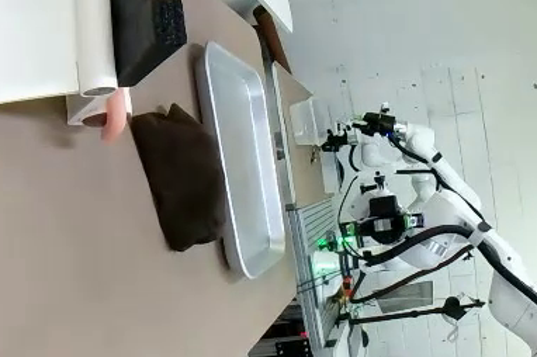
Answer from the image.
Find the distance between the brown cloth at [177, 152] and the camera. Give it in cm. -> about 53.9 centimetres
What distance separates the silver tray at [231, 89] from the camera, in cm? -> about 84.6 centimetres
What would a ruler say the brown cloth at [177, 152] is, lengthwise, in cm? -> about 15.4 centimetres
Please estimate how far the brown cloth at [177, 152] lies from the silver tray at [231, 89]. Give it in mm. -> about 350 millimetres
